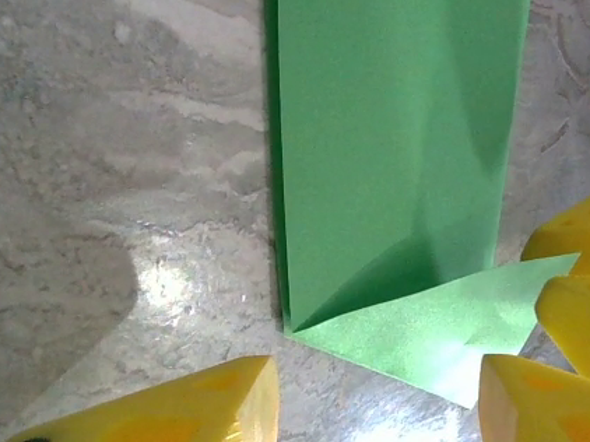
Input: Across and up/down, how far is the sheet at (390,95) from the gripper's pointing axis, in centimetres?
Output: 0.3 centimetres to the right, then 3.3 centimetres up.
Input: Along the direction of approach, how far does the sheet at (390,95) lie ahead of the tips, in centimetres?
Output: 5.8 centimetres.
